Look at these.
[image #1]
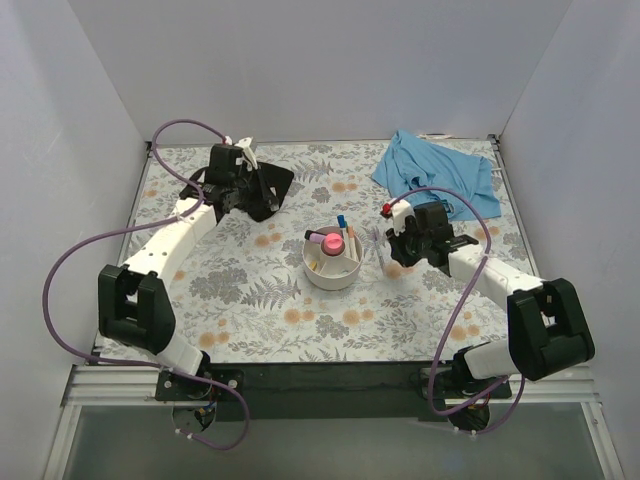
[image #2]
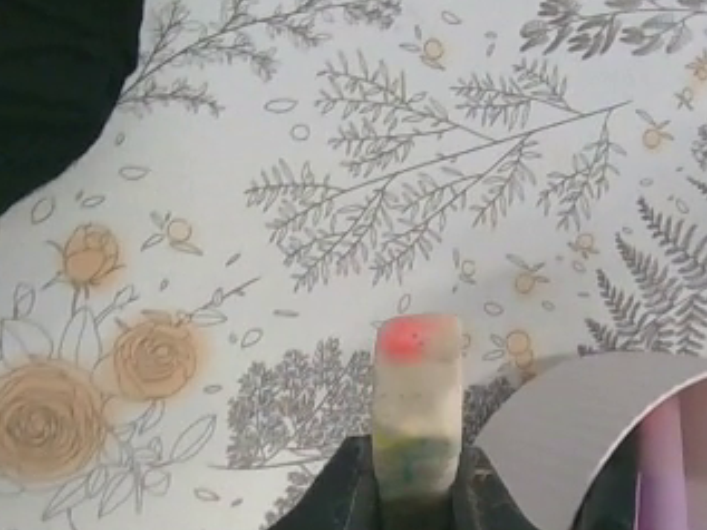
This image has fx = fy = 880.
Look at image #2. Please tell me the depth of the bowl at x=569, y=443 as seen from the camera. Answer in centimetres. Close to 27.0cm.
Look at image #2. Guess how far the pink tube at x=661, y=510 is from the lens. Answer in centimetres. Somewhere near 24.2cm.
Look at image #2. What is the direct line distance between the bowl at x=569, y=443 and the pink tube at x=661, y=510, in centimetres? About 3.8cm apart.
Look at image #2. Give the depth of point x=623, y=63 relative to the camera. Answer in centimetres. About 36.7cm.
